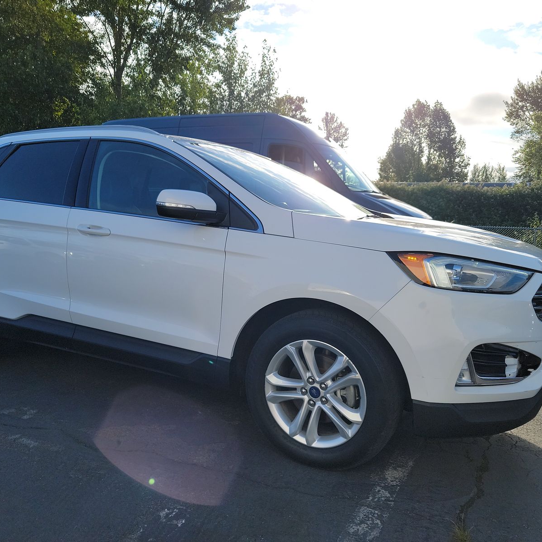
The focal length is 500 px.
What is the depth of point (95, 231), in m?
2.828
